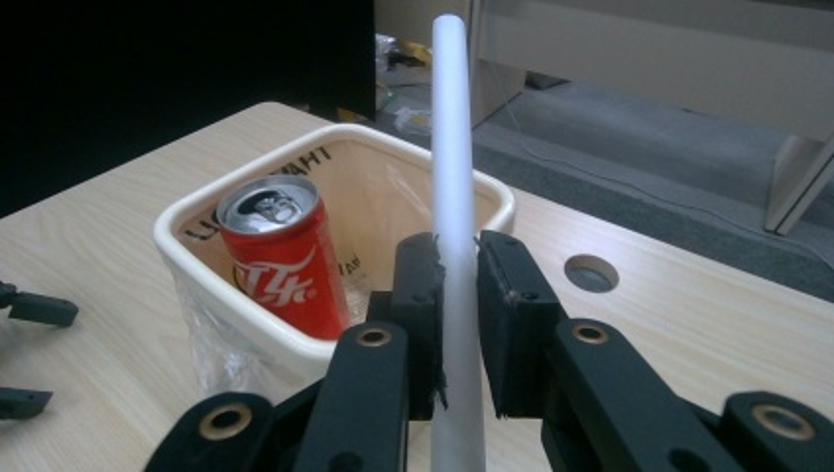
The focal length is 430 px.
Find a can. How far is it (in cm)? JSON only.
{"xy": [270, 211], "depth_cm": 22.7}
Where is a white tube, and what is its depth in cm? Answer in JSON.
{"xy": [459, 421], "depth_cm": 8.0}
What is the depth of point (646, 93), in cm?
138.4
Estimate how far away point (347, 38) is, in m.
1.48
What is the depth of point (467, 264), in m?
0.10
